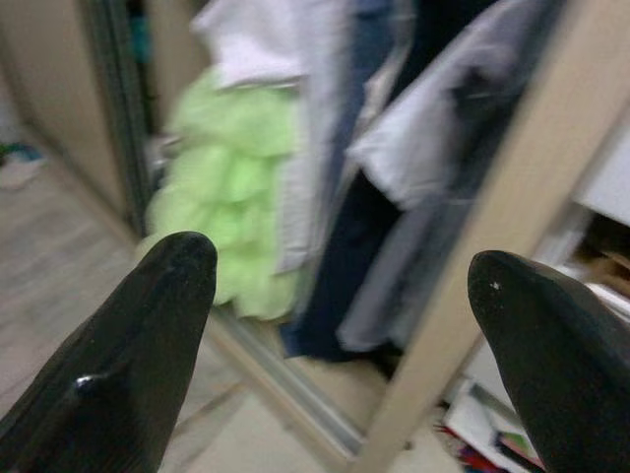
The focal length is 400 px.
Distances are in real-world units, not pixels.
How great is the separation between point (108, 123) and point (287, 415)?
26.74 inches

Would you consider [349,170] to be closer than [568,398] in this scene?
No

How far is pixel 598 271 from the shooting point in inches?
19.77

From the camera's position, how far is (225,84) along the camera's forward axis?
0.531 metres

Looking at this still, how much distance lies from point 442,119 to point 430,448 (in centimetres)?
65.3

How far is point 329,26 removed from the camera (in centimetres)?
48.7

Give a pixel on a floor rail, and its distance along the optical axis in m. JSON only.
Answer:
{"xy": [285, 389], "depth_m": 0.764}

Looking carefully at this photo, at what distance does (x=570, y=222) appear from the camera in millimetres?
488

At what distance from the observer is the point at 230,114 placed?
0.546 metres

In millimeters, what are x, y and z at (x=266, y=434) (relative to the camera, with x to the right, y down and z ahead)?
(-100, 382, 773)

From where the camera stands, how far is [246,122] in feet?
1.793

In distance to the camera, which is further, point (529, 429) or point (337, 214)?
point (337, 214)

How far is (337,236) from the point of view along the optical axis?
54.9 cm

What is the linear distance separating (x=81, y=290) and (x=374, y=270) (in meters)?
0.757

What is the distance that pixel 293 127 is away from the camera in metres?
0.550

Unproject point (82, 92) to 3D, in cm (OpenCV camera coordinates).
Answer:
(-49.4, -30.2, 83.3)

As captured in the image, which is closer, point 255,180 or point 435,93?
point 435,93
